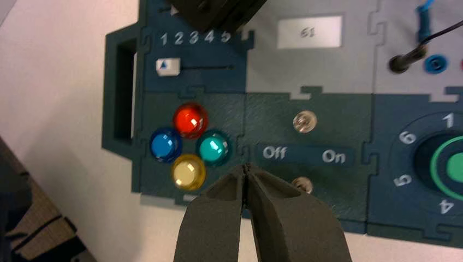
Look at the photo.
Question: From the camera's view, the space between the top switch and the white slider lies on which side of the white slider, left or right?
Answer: right

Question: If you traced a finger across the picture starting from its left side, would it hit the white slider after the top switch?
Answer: no

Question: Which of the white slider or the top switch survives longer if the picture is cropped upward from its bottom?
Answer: the white slider

